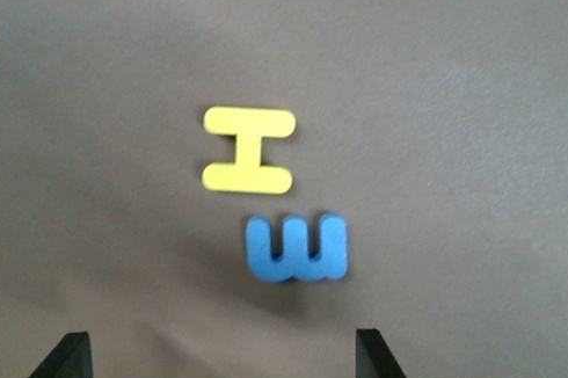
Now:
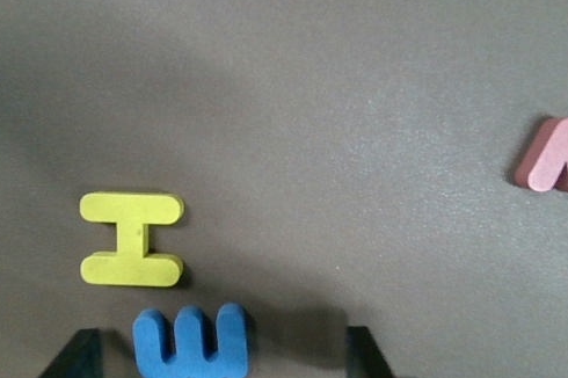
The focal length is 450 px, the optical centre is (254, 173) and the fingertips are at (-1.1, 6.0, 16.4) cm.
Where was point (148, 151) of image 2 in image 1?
[264, 72]
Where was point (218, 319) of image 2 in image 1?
[322, 226]
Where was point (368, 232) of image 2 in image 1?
[459, 150]
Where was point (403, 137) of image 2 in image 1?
[499, 63]
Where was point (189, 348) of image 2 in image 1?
[295, 250]
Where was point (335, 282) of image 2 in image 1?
[427, 196]
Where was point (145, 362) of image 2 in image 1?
[255, 261]
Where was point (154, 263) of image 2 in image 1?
[268, 173]
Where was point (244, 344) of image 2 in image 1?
[344, 248]
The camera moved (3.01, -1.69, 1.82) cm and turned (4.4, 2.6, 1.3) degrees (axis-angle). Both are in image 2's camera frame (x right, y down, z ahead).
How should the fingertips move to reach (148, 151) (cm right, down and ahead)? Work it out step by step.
In image 1: (264, 72)
Lens distortion: small
Corrected for the turn = (264, 72) rotated by (-4.4, -2.6, -1.3) degrees = (242, 108)
Disparity in x = 242 - 148 = 94 px
Pixels from centre = 242 - 254 = -12 px
Depth = (focal length * move right - pixels from centre * move ahead) / disparity = (450 * 3.01 - (-12) * 1.82) / 94 = (1354.5 - (-21.84)) / 94 = 1376.34 / 94 = 14.6 cm
Right of the camera = (x - centre x) * depth / focal length = (148 - 254) * 14.6 / 450 = -3.4 cm
Down from the camera = (y - centre y) * depth / focal length = (151 - 173) * 14.6 / 450 = -0.7 cm
From the fingertips = (right, down, depth) - fingertips = (-3.4, -0.7, 14.6) - (-1.1, 6.0, 16.4) = (-2.3, -6.7, -1.8) cm
Would the fingertips close on that exact spot? no
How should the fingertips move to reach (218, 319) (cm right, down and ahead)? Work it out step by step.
In image 1: (322, 226)
Lens distortion: small
Corrected for the turn = (322, 226) rotated by (-4.4, -2.6, -1.3) degrees = (304, 260)
Disparity in x = 304 - 218 = 86 px
Pixels from centre = 304 - 254 = 50 px
Depth = (focal length * move right - pixels from centre * move ahead) / disparity = (450 * 3.01 - 50 * 1.82) / 86 = (1354.5 - 91) / 86 = 1263.5 / 86 = 14.7 cm
Right of the camera = (x - centre x) * depth / focal length = (218 - 254) * 14.7 / 450 = -1.2 cm
Down from the camera = (y - centre y) * depth / focal length = (319 - 173) * 14.7 / 450 = 4.8 cm
From the fingertips = (right, down, depth) - fingertips = (-1.2, 4.8, 14.7) - (-1.1, 6.0, 16.4) = (-0.1, -1.2, -1.7) cm
Would the fingertips close on that exact spot? maybe
